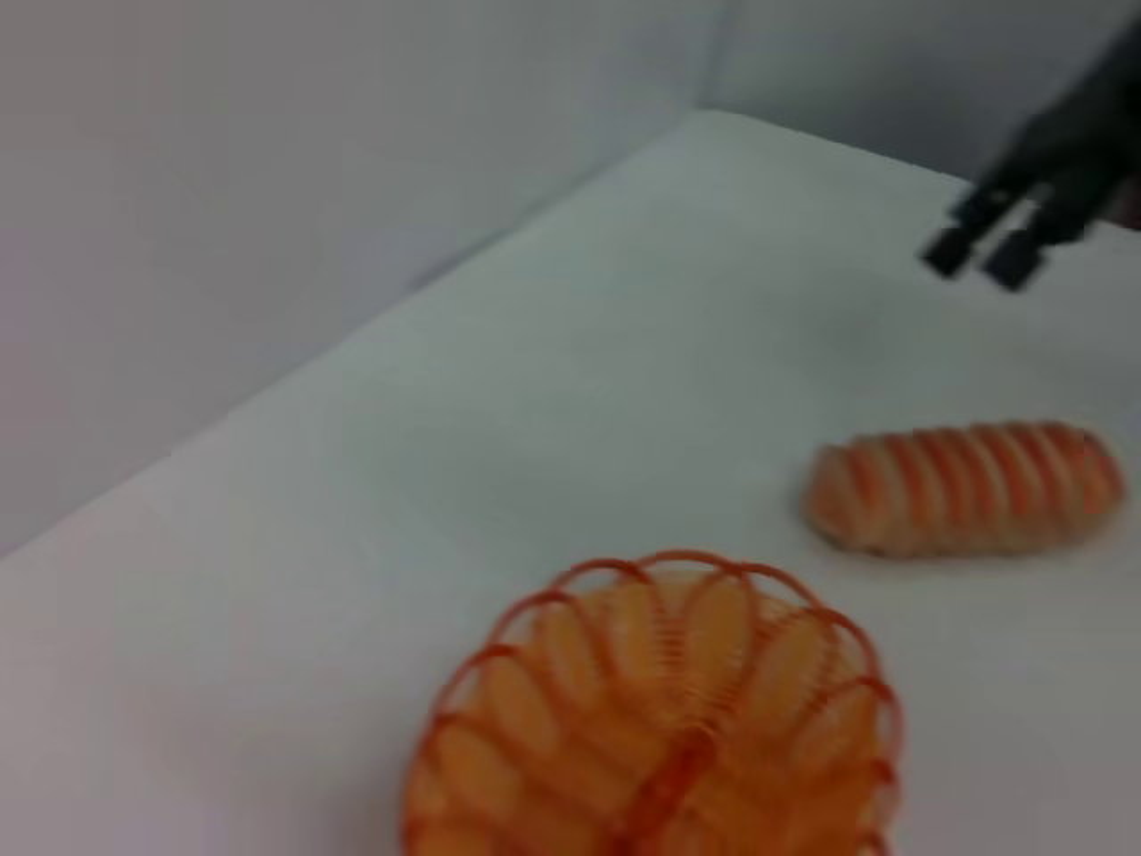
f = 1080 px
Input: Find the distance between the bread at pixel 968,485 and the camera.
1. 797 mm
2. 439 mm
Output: 2
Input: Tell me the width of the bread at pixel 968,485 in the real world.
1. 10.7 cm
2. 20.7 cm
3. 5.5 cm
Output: 3
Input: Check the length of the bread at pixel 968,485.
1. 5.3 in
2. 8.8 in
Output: 1
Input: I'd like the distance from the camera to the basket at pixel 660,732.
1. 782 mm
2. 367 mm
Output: 2
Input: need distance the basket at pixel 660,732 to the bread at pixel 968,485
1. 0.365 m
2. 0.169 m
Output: 2
